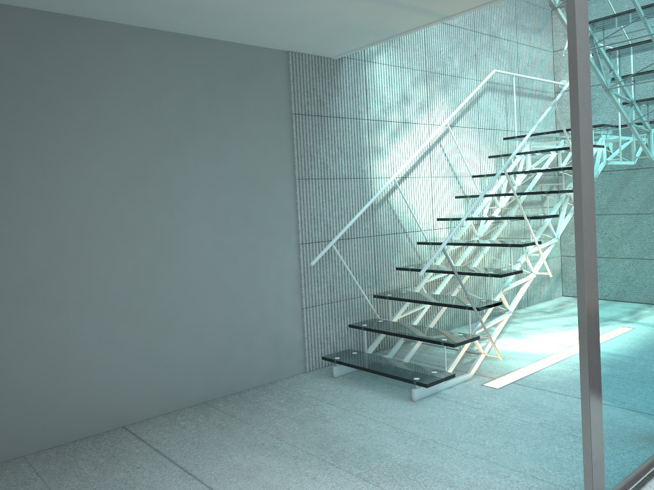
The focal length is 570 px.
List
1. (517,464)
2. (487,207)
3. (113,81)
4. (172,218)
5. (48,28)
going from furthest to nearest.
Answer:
1. (487,207)
2. (172,218)
3. (113,81)
4. (48,28)
5. (517,464)

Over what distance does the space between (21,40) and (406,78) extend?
2563 millimetres

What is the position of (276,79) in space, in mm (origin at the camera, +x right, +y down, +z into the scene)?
(-307, -885, 3427)

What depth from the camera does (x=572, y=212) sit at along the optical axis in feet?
13.3

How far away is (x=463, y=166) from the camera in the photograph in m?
4.62

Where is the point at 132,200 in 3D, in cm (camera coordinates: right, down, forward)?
(-98, -12, 285)

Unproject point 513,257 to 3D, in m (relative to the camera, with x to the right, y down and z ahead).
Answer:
(1.68, 0.29, 5.09)

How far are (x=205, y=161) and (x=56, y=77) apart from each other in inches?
33.0

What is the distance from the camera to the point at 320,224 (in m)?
3.63

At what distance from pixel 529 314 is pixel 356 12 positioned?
125 inches

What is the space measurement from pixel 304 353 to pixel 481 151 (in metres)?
2.38

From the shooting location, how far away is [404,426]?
2623 millimetres

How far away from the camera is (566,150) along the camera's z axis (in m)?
4.27

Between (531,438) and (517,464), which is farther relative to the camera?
(531,438)

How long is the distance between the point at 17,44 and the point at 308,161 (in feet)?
5.54

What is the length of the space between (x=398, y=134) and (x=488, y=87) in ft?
4.11

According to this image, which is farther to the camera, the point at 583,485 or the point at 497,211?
the point at 497,211

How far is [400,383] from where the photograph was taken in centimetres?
325

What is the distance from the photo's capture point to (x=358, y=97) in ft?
12.6

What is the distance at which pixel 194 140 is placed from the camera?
3.07m

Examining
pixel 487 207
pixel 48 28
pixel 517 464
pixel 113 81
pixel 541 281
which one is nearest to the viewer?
pixel 517 464

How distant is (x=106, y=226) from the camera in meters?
2.77

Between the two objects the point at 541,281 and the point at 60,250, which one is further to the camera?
the point at 541,281
